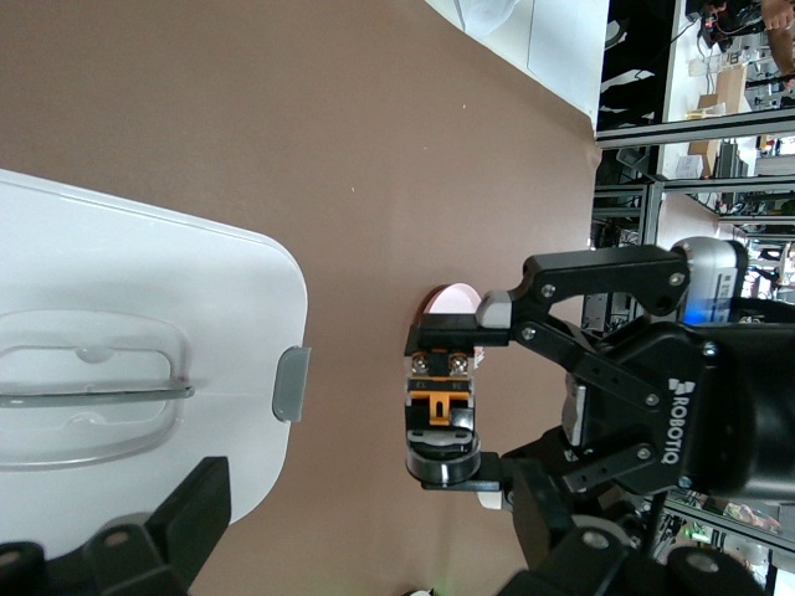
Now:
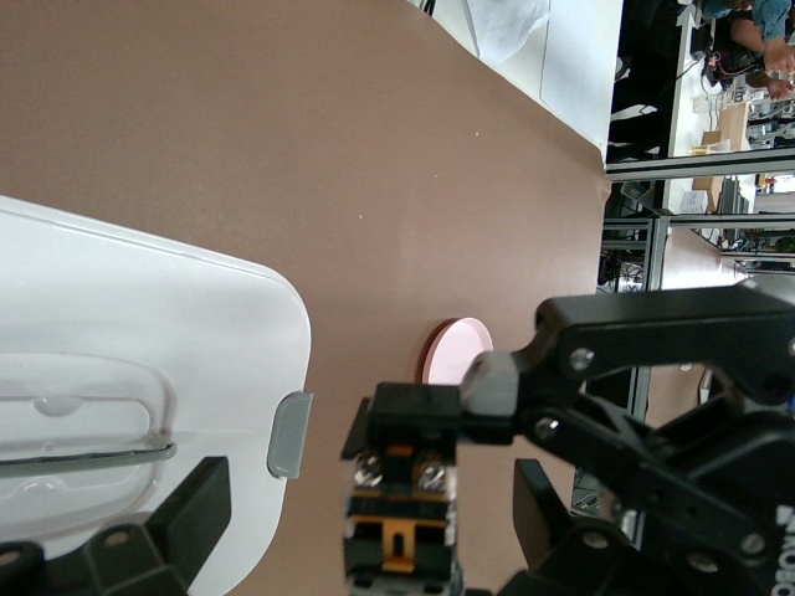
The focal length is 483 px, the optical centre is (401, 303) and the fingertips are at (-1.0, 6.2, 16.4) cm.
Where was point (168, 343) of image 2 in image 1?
[182, 302]
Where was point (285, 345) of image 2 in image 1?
[284, 305]
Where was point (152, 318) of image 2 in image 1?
[167, 281]
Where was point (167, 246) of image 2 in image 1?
[177, 218]
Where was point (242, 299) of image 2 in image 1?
[245, 265]
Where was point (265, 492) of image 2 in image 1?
[272, 432]
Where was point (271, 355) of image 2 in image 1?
[272, 314]
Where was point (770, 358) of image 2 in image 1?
[659, 287]
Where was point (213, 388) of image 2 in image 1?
[222, 341]
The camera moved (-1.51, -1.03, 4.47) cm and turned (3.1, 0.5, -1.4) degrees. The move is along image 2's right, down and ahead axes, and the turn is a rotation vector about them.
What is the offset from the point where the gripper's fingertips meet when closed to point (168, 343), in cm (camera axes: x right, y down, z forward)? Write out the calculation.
Same point in image 1: (182, 302)
Lens distortion: small
Without the rotation = (182, 302) rotated by (-3.1, -0.5, 1.4) degrees = (176, 323)
Shift in y = 323 - 343 = -20 px
Pixels from centre = 323 - 303 = 20 px
Depth = (focal length * move down - pixels from centre * move ahead) / shift = (483 * (-1.03) - 20 * 4.47) / (-20) = (-497.49 - 89.4) / (-20) = -586.89 / (-20) = 29.3 cm
Right of the camera: about -14.3 cm
Down from the camera: about 2.4 cm
Offset = (right, down, depth) - fingertips = (-14.3, 2.4, 29.3) - (-1.0, 6.2, 16.4) = (-13.3, -3.8, 12.9) cm
Between the fingers? no
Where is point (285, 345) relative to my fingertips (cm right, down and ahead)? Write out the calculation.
Same point in image 1: (284, 305)
Lens distortion: small
Without the rotation = (284, 305) rotated by (-3.1, -0.5, 1.4) degrees = (279, 328)
Shift in y = 328 - 345 = -17 px
Pixels from centre = 328 - 303 = 25 px
Depth = (focal length * move down - pixels from centre * move ahead) / shift = (483 * (-1.03) - 25 * 4.47) / (-17) = (-497.49 - 111.75) / (-17) = -609.24 / (-17) = 35.8 cm
Right of the camera = (x - centre x) * depth / focal length = (285 - 401) * 35.8 / 483 = -8.6 cm
Down from the camera = (y - centre y) * depth / focal length = (345 - 303) * 35.8 / 483 = 3.1 cm
Offset = (right, down, depth) - fingertips = (-8.6, 3.1, 35.8) - (-1.0, 6.2, 16.4) = (-7.6, -3.1, 19.4) cm
Between the fingers? no
